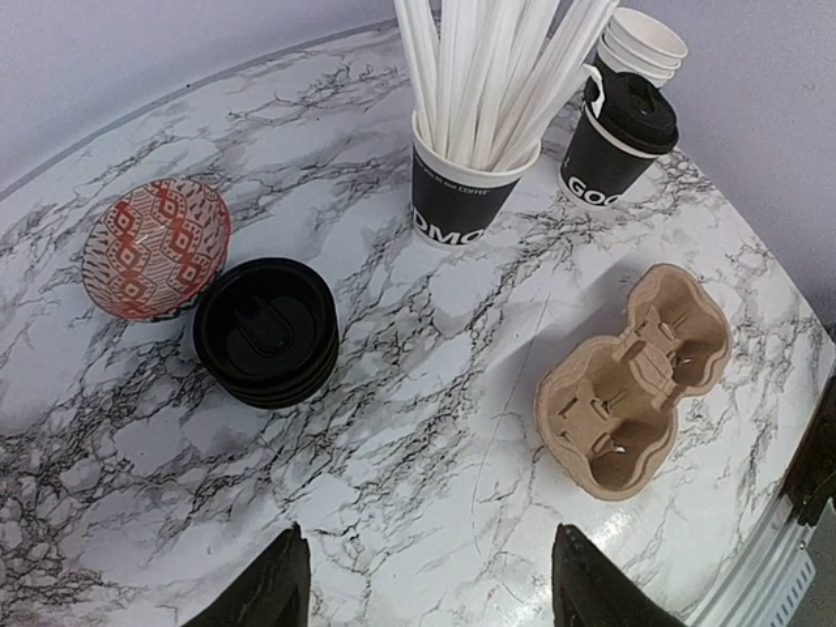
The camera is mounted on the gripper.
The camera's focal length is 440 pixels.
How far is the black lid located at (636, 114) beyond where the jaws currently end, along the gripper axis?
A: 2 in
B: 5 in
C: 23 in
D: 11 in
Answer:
D
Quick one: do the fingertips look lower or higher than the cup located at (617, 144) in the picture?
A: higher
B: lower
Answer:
B
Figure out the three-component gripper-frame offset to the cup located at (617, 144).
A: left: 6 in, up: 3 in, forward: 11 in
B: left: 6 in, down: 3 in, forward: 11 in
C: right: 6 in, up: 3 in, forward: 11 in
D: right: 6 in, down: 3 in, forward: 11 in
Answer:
C
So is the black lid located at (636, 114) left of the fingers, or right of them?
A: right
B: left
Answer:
A
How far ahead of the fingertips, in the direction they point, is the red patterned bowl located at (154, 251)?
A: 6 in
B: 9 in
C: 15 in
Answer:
B
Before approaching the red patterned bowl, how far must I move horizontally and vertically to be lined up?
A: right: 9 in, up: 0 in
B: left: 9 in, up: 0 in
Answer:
B
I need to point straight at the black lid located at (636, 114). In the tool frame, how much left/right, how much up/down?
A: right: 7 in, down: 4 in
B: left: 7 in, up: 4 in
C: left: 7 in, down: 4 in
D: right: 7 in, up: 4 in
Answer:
D
